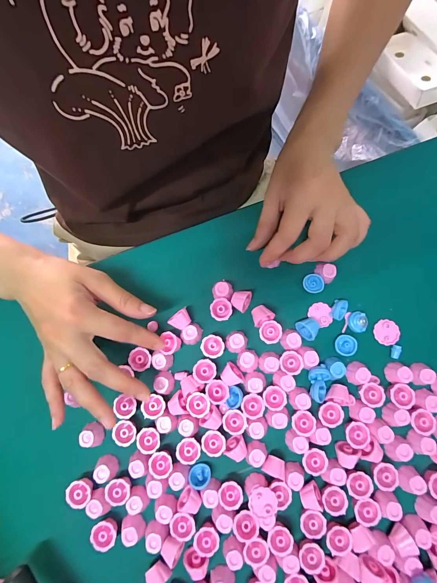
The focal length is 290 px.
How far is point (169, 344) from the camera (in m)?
0.25
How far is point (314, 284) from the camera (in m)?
0.27
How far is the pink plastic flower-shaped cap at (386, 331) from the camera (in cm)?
26.7
